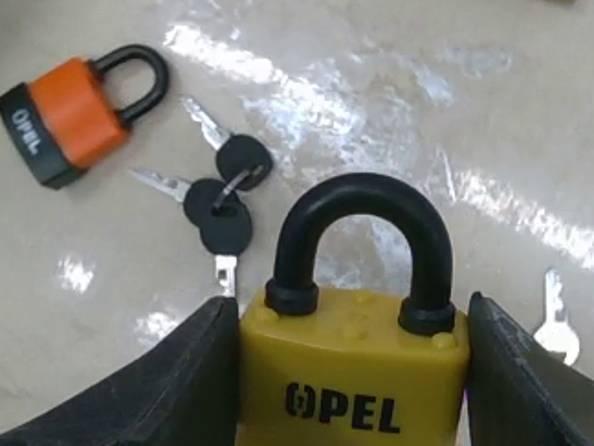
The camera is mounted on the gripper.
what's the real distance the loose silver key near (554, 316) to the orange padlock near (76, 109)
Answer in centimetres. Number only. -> 21.7
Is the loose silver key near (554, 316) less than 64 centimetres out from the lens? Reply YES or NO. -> YES
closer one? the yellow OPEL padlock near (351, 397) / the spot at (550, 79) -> yellow OPEL padlock near (351, 397)
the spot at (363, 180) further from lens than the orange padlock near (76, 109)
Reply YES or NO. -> NO
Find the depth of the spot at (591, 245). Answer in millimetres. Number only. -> 283
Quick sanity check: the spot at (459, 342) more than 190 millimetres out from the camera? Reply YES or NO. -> NO
